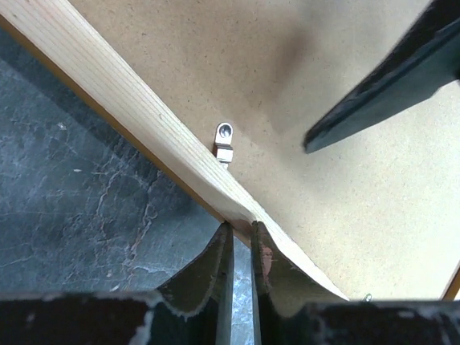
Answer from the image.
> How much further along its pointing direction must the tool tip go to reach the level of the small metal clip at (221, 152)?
1.9 centimetres.
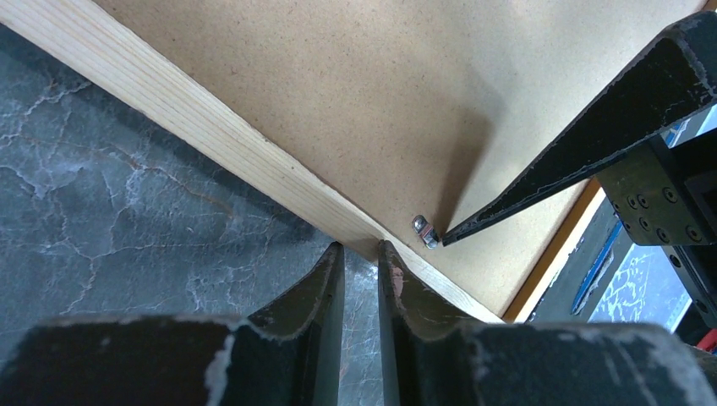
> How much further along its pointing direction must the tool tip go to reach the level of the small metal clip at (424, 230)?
2.1 centimetres.
